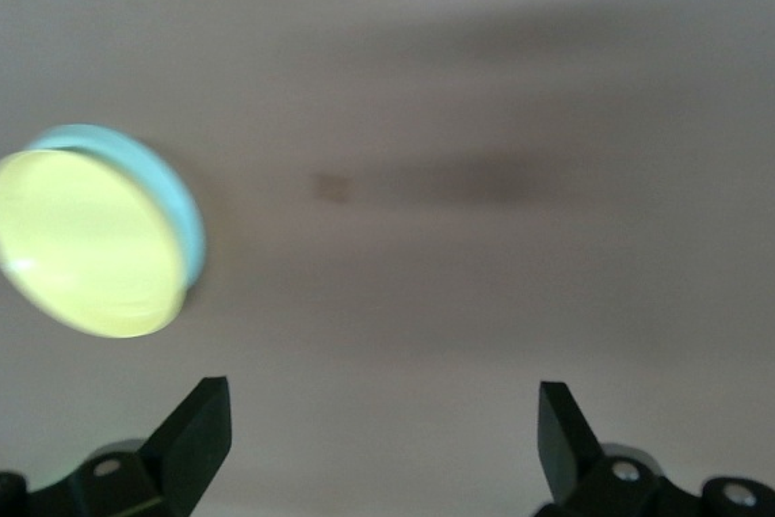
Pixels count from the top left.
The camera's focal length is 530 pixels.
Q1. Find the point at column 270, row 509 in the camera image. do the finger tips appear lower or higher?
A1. higher

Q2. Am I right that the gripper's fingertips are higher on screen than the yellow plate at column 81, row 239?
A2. no

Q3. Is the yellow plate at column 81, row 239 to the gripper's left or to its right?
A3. left

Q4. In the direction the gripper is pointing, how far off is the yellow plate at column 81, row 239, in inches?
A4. 11.5

